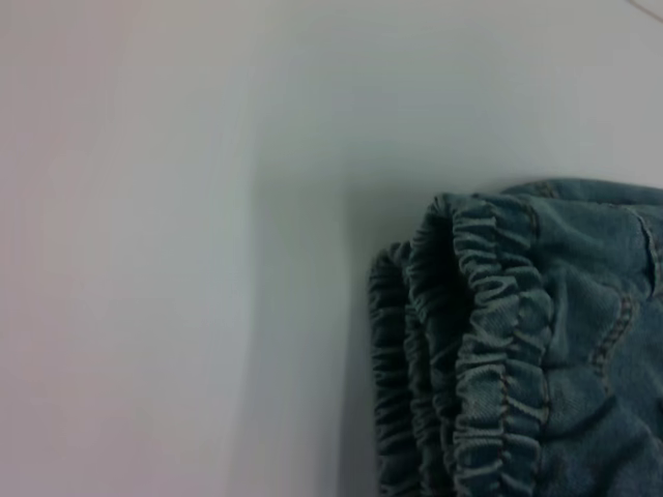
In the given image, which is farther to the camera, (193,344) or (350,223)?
(350,223)

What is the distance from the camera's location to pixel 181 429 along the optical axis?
0.175m

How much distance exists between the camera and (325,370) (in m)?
0.200

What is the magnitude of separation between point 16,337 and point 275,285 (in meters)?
0.074

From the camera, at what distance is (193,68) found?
208 millimetres

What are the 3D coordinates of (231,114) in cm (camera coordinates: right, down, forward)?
(-3.1, -4.6, 21.1)

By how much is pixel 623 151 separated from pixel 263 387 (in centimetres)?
22.2

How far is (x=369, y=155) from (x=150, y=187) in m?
0.083

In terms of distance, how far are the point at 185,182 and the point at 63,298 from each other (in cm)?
5.0

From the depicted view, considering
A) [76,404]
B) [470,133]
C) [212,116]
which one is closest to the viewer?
[76,404]

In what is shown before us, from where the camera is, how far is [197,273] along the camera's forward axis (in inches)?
7.44

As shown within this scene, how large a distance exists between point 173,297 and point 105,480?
51mm

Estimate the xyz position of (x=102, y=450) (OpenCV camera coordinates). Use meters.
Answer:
(-0.057, 0.051, 0.164)

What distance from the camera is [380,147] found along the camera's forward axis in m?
0.237

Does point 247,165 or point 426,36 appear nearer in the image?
point 247,165

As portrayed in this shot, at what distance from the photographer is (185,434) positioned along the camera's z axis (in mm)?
175

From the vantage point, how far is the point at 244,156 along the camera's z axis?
0.208 m

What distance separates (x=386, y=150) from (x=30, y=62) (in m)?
0.122

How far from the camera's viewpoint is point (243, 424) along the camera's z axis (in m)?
0.183

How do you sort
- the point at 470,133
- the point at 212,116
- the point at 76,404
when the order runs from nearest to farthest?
the point at 76,404 < the point at 212,116 < the point at 470,133

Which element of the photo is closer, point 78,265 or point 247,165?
point 78,265

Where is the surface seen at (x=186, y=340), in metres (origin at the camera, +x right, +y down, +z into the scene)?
(-0.040, 0.026, 0.182)

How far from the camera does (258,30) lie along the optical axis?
226 mm
